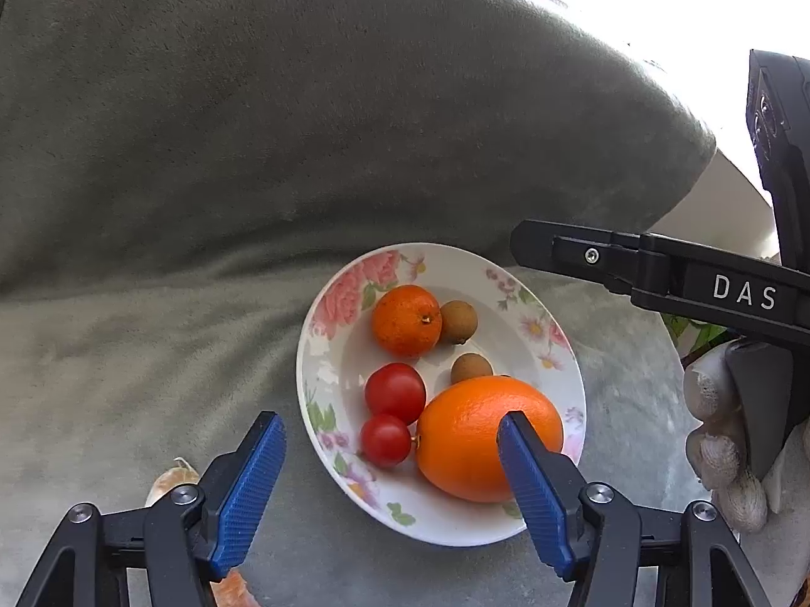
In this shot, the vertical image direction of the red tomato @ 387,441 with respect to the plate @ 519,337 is down.
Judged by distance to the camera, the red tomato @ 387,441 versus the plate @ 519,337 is closer.
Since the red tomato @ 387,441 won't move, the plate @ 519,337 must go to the left in the image to meet it.
